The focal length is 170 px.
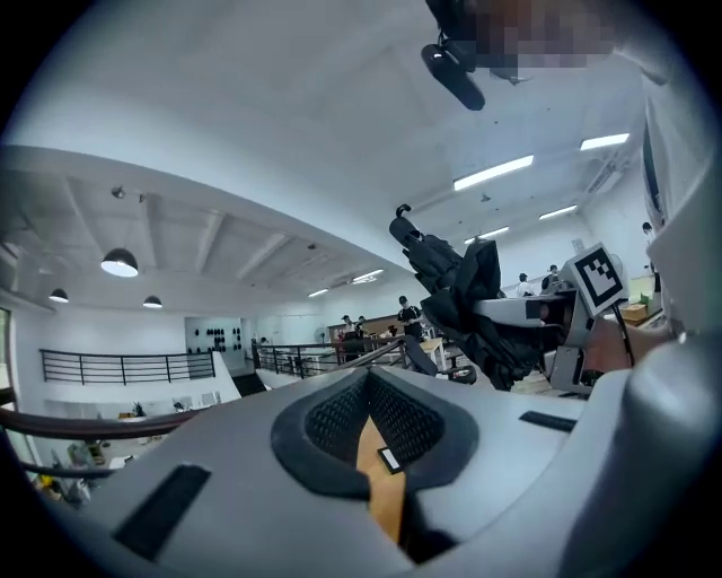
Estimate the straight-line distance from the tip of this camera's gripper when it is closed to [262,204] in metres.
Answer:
1.32

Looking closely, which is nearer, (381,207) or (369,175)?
(369,175)

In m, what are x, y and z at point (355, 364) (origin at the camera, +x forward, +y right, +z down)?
(1.453, -0.056, 0.705)

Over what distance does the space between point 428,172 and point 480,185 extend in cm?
145.4

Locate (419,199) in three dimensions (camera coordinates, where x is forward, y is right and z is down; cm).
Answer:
(344.1, 126.5, -193.3)

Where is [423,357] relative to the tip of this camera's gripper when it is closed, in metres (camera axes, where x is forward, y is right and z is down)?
(2.058, 0.838, 0.930)

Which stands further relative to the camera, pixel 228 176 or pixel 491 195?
pixel 491 195

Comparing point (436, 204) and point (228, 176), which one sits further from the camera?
point (436, 204)

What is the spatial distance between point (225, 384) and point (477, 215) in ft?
27.12

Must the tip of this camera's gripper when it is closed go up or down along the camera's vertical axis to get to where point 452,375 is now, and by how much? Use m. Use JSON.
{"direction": "down", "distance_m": 1.022}

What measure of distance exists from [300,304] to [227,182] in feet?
21.17

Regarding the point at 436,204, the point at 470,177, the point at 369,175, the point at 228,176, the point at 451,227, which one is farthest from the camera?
the point at 451,227

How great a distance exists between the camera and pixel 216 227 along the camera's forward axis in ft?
9.42

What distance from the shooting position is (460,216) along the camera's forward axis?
4.17 metres

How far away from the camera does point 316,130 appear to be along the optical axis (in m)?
1.71

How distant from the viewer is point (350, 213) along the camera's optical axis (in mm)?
2059

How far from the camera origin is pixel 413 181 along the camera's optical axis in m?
2.94

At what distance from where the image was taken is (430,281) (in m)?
0.27

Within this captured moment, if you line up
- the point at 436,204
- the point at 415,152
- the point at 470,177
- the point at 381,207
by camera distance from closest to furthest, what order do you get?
the point at 470,177
the point at 415,152
the point at 381,207
the point at 436,204

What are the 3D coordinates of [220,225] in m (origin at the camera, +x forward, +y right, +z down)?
(2.941, -3.063, -1.319)

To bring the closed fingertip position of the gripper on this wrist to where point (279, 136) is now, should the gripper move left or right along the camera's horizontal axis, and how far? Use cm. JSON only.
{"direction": "left", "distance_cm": 87.7}

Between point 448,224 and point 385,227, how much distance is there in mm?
2678

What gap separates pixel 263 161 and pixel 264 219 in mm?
522

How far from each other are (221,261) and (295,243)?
2514 millimetres

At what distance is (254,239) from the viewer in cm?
374.4

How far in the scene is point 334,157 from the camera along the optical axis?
84.17 inches

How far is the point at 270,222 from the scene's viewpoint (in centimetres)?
123.3
